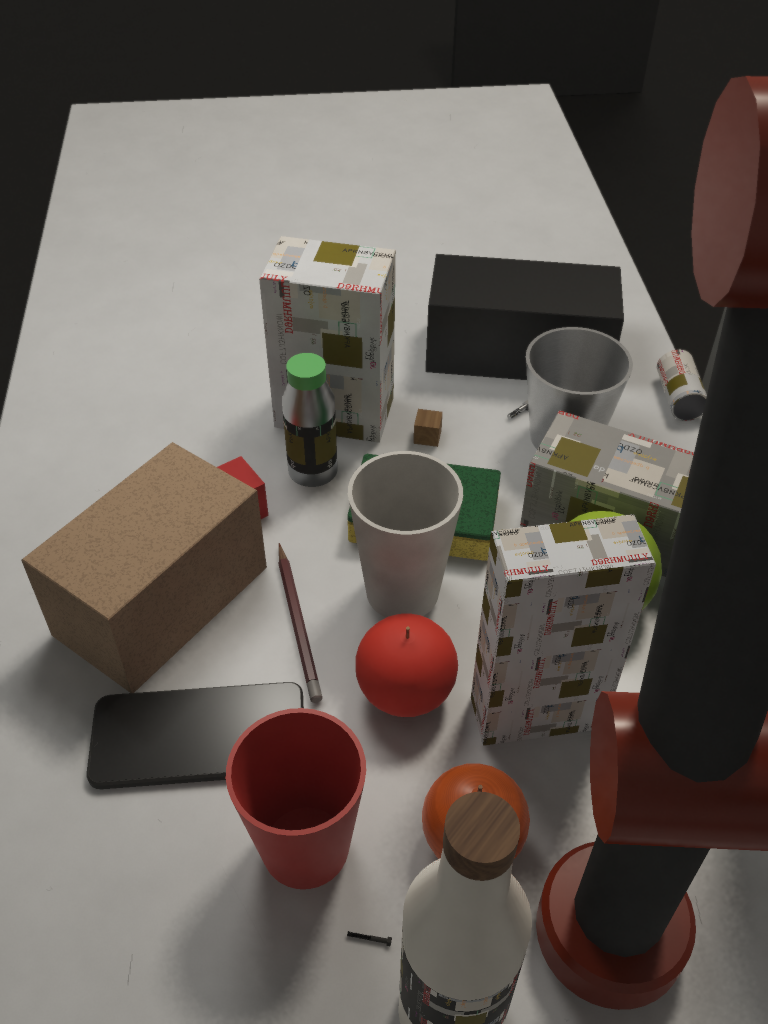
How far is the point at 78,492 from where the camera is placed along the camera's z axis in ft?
2.775

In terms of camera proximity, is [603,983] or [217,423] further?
[217,423]

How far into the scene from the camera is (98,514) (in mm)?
709

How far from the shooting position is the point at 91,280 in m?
1.051

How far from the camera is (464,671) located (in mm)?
728

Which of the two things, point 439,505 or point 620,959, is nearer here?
point 620,959

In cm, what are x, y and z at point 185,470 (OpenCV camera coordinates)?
(-14.5, -3.0, 73.9)

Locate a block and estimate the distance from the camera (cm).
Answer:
(427,427), 87.0 cm

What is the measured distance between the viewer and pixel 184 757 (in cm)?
67.1

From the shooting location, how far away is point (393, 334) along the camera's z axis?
869 millimetres

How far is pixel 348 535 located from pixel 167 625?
0.546ft

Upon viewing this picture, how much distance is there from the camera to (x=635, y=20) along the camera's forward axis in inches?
118.13

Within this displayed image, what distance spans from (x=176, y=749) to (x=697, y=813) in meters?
0.369

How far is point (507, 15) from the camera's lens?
2.952 meters

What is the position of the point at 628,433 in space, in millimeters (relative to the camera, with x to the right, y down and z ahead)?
(191, -61, 791)

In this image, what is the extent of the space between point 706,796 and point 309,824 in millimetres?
297

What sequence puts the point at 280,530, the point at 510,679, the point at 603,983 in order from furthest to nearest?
the point at 280,530 → the point at 510,679 → the point at 603,983

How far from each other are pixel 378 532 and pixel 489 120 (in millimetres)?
814
